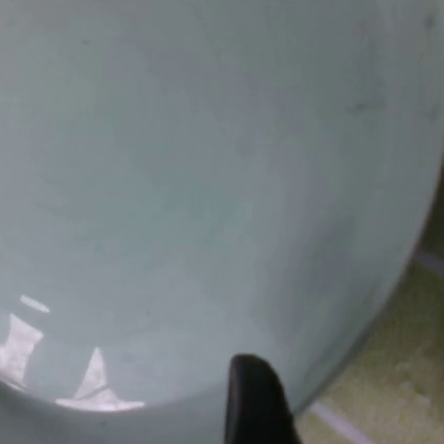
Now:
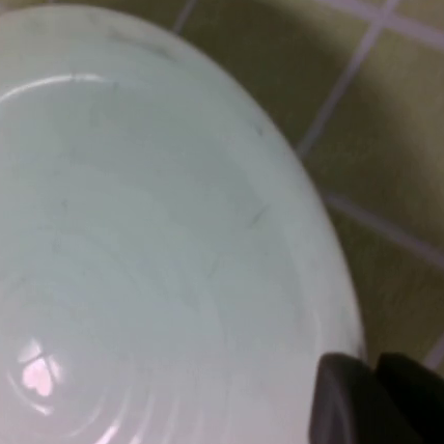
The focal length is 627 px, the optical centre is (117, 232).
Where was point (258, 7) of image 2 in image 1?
out of view
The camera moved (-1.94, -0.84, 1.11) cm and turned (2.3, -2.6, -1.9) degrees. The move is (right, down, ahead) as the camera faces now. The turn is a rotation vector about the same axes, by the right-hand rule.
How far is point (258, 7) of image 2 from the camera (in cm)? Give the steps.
Same point in image 1: out of view, so can't triangulate
Estimated depth ≈ 15.0 cm
